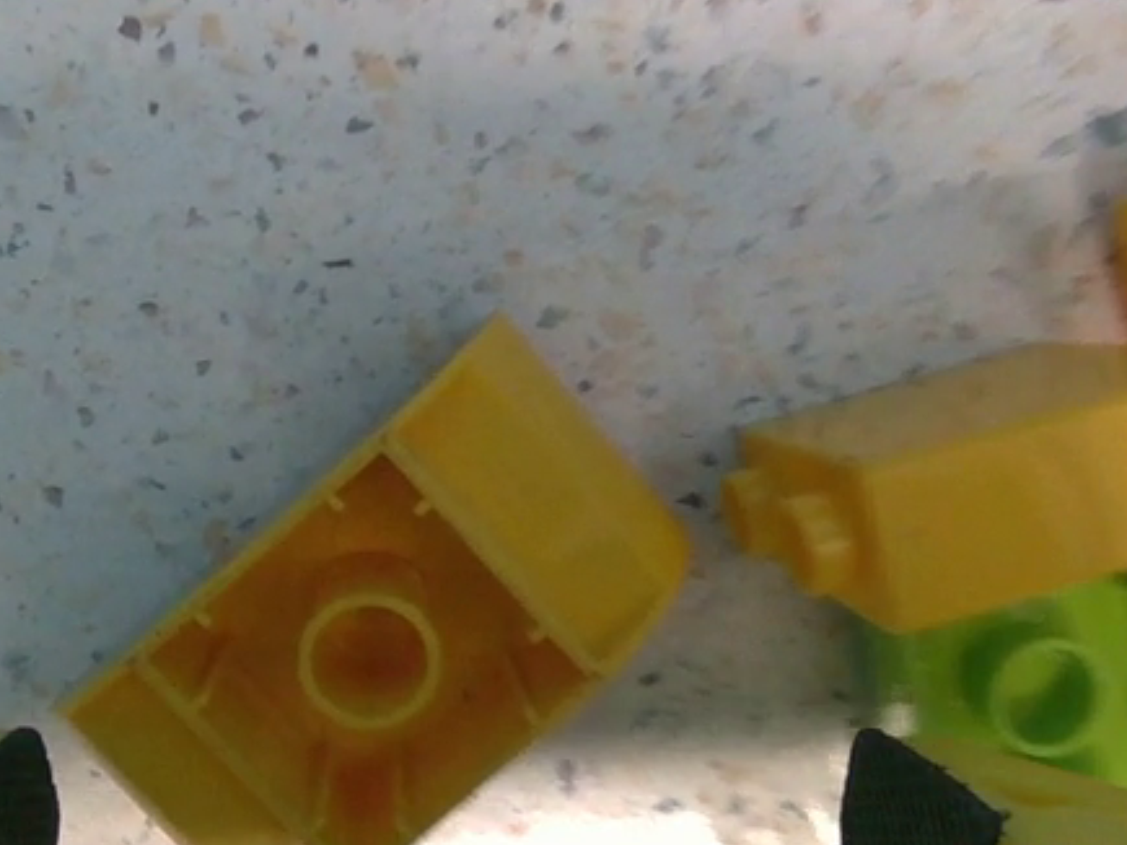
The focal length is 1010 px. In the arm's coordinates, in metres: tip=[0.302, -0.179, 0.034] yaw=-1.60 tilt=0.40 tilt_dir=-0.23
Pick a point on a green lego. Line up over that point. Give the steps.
Green lego: at (1060, 690)
Spot straight below the gripper: (447, 778)
Offset right in the image ≈ 0.070 m
Offset up in the image ≈ 0.002 m
Image right, in the arm's axes = (cos(yaw), sin(yaw)) = (cos(-1.60), sin(-1.60)) = (-0.029, -1.000)
Image up, in the arm's axes = (-sin(yaw), cos(yaw)) = (1.000, -0.029)
Move = offset right × image right + offset up × image up = 0.070 × (-0.029, -1.000) + 0.002 × (1.000, -0.029) = (0.000, -0.070) m
Target = tip + move = (0.302, -0.179) + (0.000, -0.070) = (0.302, -0.249) m
Distance to move = √(0.000² + (-0.070)²) = 0.070 m
Lined up to begin with (within 0.02 m)? 0.070 ≥ 0.02, so no
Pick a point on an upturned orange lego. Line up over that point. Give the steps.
Upturned orange lego: at (384, 664)
Spot straight below the gripper: (447, 778)
Offset right in the image ≈ -0.005 m
Offset up in the image ≈ 0.009 m
Image right, in the arm's axes = (cos(yaw), sin(yaw)) = (cos(-1.60), sin(-1.60)) = (-0.029, -1.000)
Image up, in the arm's axes = (-sin(yaw), cos(yaw)) = (1.000, -0.029)
Move = offset right × image right + offset up × image up = -0.005 × (-0.029, -1.000) + 0.009 × (1.000, -0.029) = (0.009, 0.005) m
Target = tip + move = (0.302, -0.179) + (0.009, 0.005) = (0.311, -0.174) m
Distance to move = √(0.009² + 0.005²) = 0.010 m
Lined up to begin with (within 0.02 m)? 0.010 < 0.02, so yes
